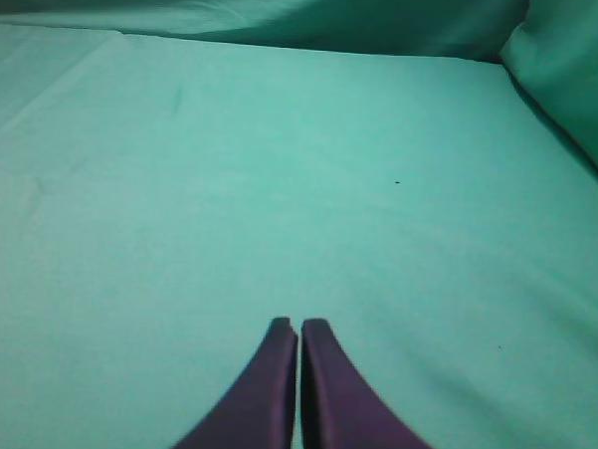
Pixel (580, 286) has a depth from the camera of 33.1 centimeters.
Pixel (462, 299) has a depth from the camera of 32.0 centimeters.
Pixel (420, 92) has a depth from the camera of 57.4 centimeters.
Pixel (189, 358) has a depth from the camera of 27.5 centimeters.
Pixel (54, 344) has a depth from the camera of 28.0 centimeters.
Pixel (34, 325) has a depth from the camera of 28.9 centimeters.
